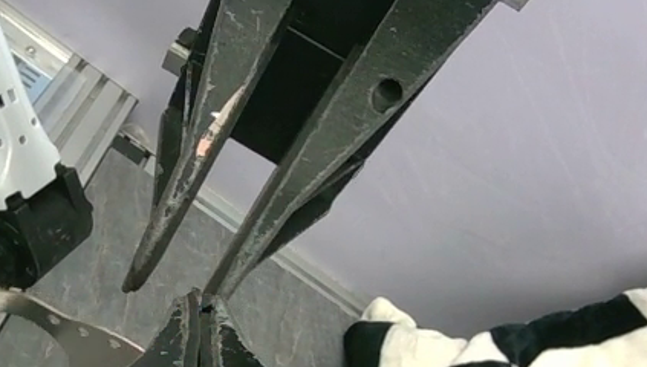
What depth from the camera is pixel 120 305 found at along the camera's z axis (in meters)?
0.603

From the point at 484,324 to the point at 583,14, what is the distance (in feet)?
1.451

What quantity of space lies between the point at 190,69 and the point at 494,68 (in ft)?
1.682

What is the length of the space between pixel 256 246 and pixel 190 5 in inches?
21.77

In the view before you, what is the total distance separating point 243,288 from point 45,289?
0.765ft

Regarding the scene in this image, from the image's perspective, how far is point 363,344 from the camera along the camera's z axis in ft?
2.431

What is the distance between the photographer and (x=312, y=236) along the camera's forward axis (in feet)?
2.830

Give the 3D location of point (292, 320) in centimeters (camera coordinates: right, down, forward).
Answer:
(-3.6, 15.6, 75.0)

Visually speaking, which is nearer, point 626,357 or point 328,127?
point 328,127

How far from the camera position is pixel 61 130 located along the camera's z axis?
2.165 ft

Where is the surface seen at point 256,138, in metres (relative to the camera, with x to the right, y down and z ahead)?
(-0.024, -0.016, 0.231)

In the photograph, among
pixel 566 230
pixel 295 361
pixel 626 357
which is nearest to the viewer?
pixel 626 357

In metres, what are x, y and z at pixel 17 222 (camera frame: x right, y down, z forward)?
(-0.200, 0.025, 0.407)

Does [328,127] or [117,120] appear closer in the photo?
[328,127]

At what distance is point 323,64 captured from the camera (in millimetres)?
206

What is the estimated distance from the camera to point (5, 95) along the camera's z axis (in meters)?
0.400

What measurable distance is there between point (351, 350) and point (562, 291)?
284 millimetres

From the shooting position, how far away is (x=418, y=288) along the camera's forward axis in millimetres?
896

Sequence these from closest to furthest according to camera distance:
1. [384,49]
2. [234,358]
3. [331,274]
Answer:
[234,358] → [384,49] → [331,274]

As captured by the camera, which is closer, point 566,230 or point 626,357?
point 626,357

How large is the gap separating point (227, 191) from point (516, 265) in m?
0.361

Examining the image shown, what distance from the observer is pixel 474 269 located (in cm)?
86.1

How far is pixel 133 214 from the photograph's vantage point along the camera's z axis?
2.212 ft
